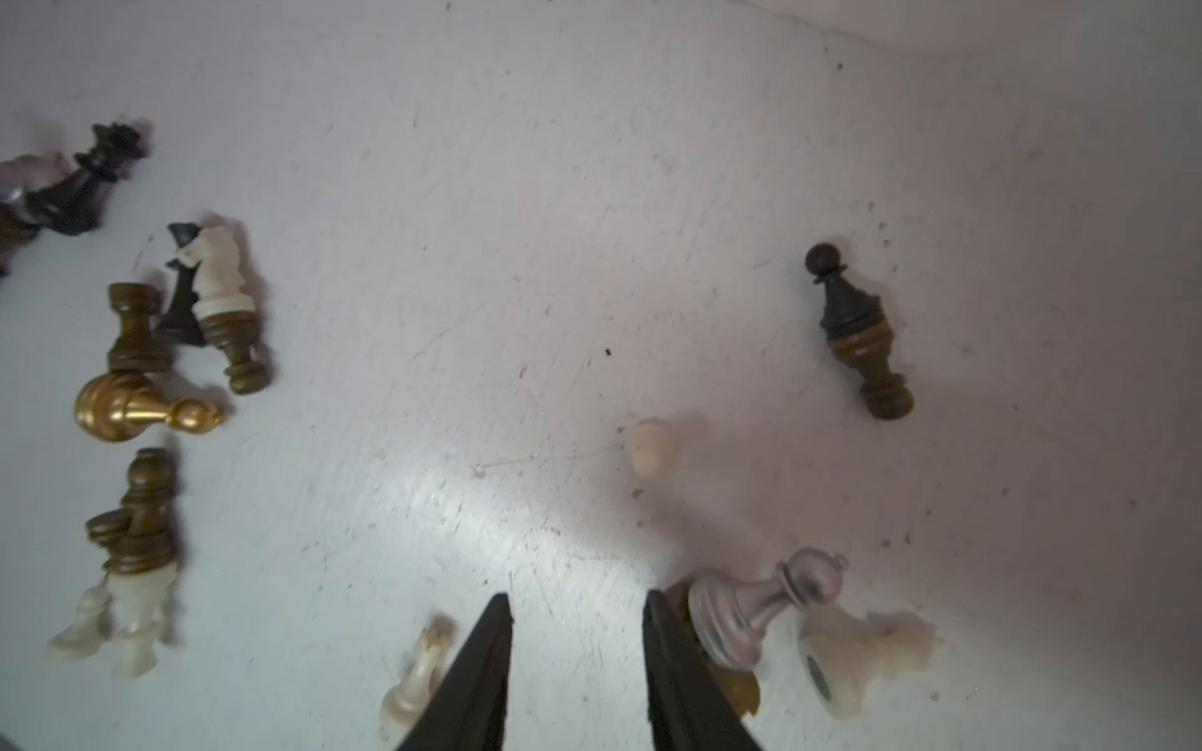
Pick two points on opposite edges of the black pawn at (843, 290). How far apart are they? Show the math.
True size ≈ 2.4 cm
Edges: (830, 244), (856, 333)
Size in pixels = √((856 − 830)² + (333 − 244)²) = 93 px
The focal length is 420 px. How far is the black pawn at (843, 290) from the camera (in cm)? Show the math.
Depth = focal length × true size / size in pixels = 420 × 2.4 / 93 = 10.8 cm
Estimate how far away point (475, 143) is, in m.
0.147
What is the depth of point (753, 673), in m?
0.132
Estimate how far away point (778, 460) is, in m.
0.135
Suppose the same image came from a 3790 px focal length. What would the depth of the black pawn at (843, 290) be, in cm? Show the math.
Depth = focal length × true size / size in pixels = 3790 × 2.4 / 93 = 97.8 cm
